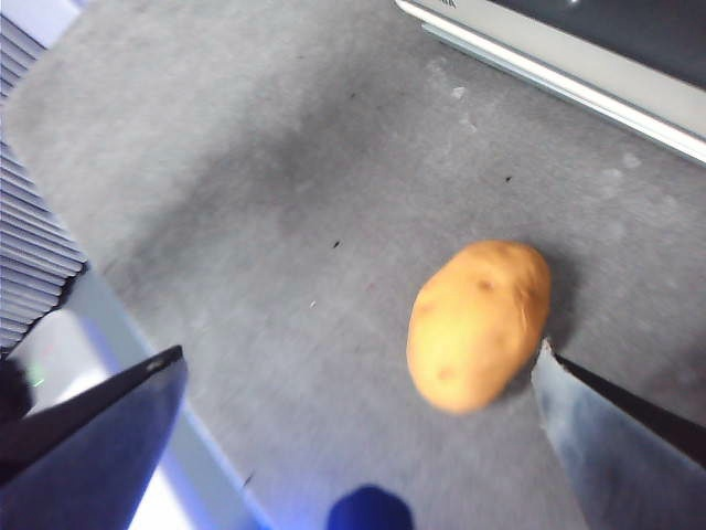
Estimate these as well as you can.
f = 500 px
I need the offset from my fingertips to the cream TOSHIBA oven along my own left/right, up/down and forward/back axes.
12.9 cm to the right / 7.7 cm up / 14.6 cm forward
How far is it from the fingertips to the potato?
About 12.1 cm
